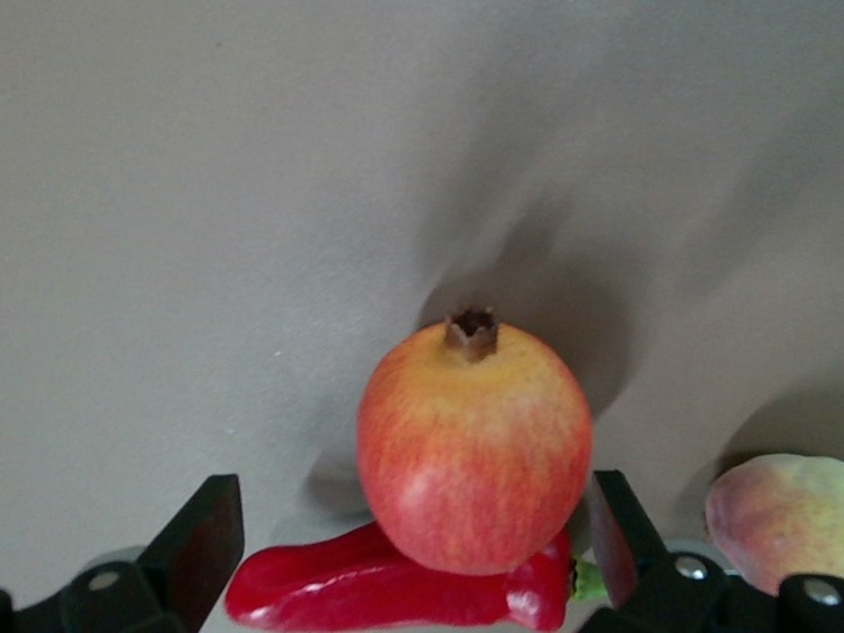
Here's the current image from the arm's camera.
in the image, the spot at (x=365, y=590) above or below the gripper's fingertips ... below
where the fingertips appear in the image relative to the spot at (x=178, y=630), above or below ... above
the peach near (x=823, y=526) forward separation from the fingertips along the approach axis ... 0.6 inches
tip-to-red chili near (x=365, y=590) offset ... left 0.8 inches / down 2.4 inches / forward 1.5 inches
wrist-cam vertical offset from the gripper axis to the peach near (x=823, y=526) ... down 0.9 inches
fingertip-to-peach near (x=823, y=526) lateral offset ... right 4.9 inches
